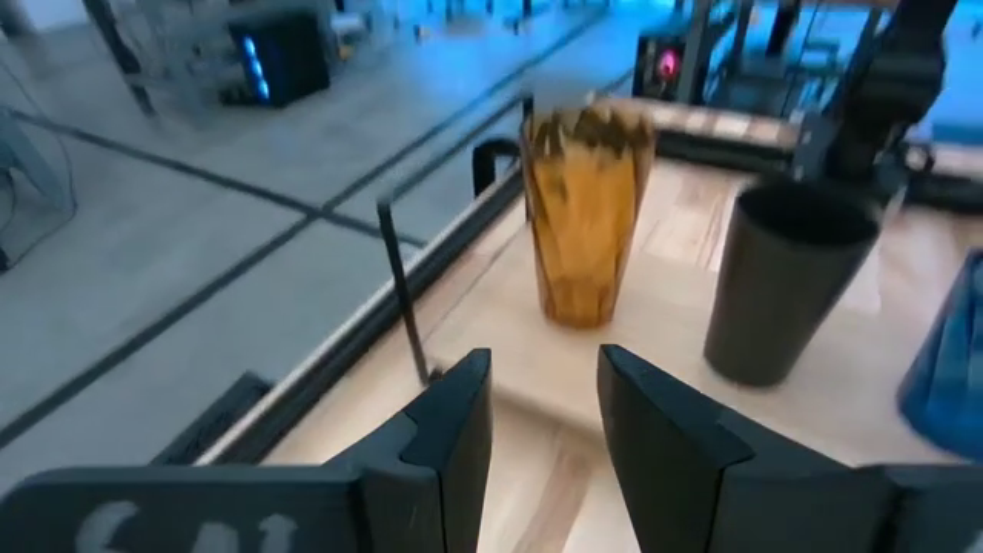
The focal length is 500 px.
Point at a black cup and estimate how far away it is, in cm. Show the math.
Position in the image: (804, 231)
Edges: (719, 372), (824, 189)
Span in the image = √((824 − 719)² + (372 − 189)²) = 211 px
Actual span ≈ 13.7 cm
Distance from the camera = focal length × actual span ÷ span in the image = 500 × 13.7 ÷ 211 = 32.5 cm
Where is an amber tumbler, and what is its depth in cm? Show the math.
Position in the image: (589, 146)
Edges: (587, 106), (587, 327)
Span in the image = 327 − 106 = 221 px
Actual span ≈ 16.5 cm
Distance from the camera = focal length × actual span ÷ span in the image = 500 × 16.5 ÷ 221 = 37.3 cm
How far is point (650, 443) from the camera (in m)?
0.077
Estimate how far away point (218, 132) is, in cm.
290.2
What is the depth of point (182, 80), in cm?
287.5
